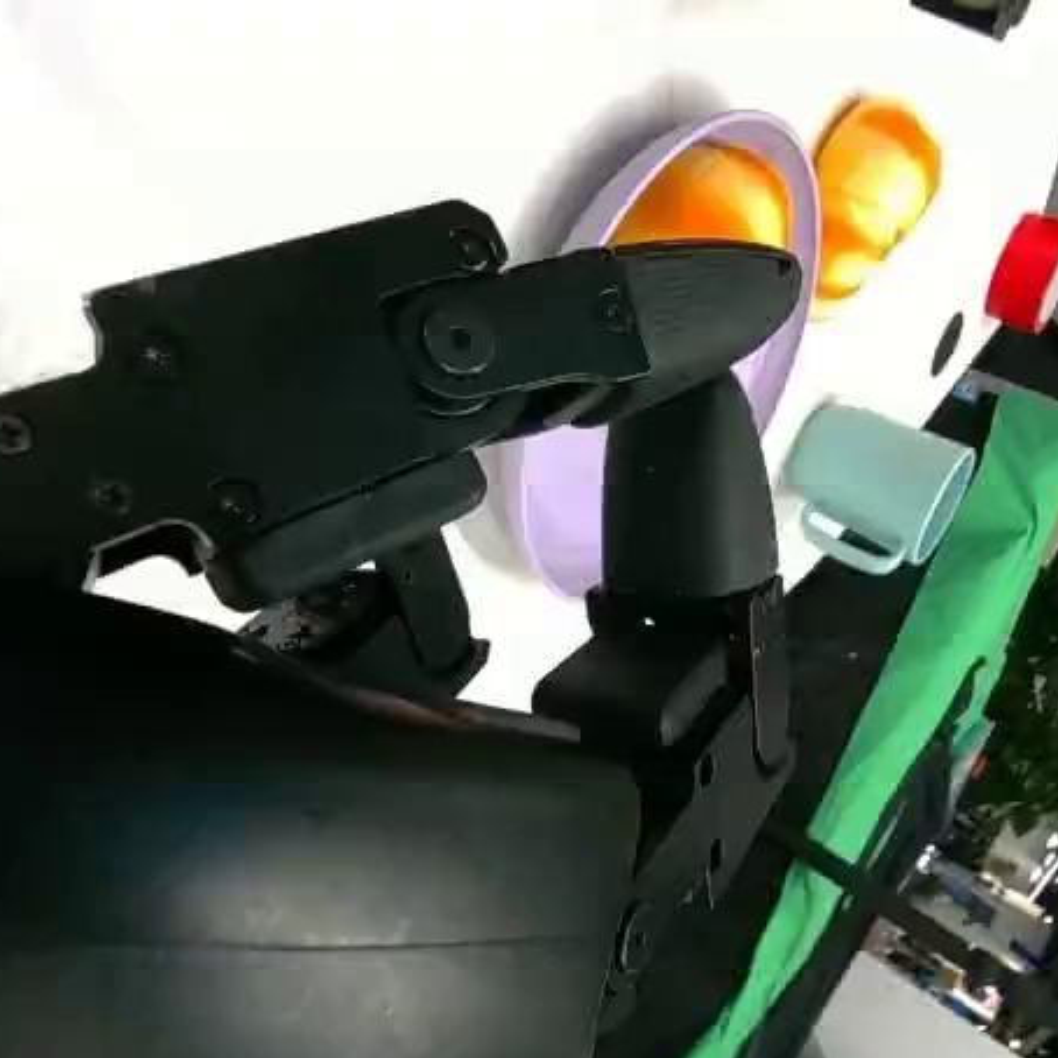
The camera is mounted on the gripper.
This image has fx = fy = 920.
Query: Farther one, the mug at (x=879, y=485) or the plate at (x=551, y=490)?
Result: That would be the mug.
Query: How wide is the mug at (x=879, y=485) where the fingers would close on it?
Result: Approximately 11.3 cm.
